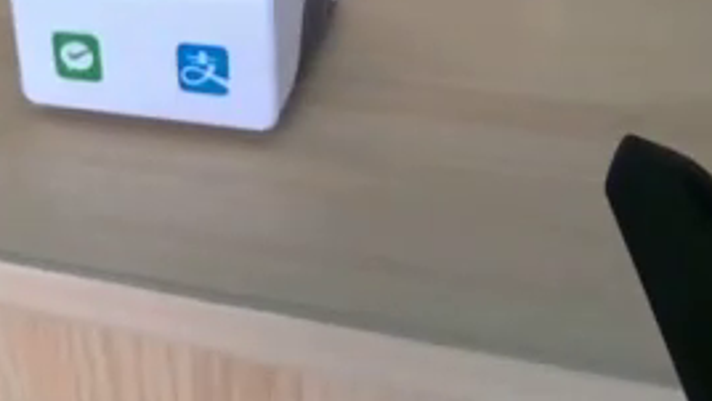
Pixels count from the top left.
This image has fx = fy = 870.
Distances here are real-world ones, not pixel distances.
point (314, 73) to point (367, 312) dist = 4.8 inches.
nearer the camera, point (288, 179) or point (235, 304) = Point (235, 304).
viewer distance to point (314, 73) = 13.1 inches.
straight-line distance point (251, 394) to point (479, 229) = 3.3 inches.
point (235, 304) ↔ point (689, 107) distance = 7.0 inches.
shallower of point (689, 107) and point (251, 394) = Point (251, 394).
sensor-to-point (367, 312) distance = 9.5 inches.
